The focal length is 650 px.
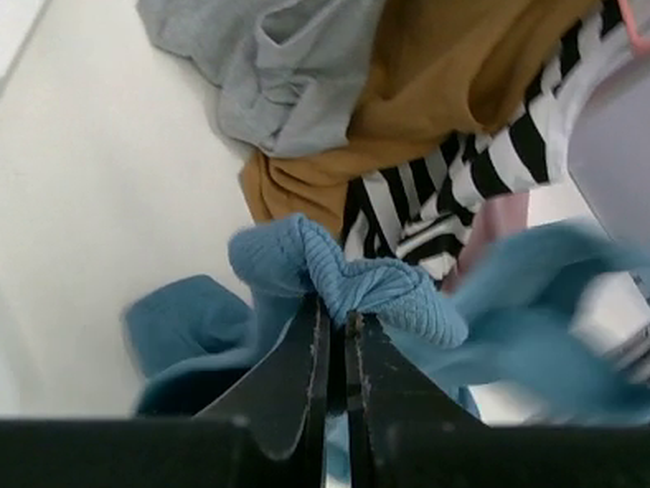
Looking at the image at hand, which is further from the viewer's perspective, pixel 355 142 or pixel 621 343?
pixel 621 343

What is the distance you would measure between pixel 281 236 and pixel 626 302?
707 mm

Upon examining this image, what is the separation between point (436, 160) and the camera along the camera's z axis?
1.939 feet

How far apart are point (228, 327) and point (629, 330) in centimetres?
50.1

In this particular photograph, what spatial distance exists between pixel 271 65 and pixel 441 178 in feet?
0.623

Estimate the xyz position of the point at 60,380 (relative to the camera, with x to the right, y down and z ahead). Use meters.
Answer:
(-0.171, 0.088, 0.423)

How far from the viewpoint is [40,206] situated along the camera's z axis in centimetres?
46.3

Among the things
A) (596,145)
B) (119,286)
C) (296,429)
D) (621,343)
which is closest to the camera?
(296,429)

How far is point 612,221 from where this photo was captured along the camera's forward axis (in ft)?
2.774

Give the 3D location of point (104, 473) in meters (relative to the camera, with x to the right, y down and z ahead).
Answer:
(-0.011, 0.012, 0.033)

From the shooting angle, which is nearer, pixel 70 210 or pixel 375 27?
pixel 70 210

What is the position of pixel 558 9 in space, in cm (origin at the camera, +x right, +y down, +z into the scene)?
(15.0, -15.1, 40.1)

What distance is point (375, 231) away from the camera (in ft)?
1.835

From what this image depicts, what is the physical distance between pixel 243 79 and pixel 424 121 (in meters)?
0.161

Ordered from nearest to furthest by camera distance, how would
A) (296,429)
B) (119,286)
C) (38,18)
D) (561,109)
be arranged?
(296,429) < (561,109) < (119,286) < (38,18)

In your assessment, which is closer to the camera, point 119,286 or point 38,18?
point 119,286

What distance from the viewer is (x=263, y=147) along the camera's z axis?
54.1 cm

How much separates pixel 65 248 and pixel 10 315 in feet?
0.196

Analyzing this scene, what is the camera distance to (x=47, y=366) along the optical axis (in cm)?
42.3

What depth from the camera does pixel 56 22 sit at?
0.531 metres

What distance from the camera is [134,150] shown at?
1.697 ft

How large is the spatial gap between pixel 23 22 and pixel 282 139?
0.709ft

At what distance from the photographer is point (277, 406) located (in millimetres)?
84
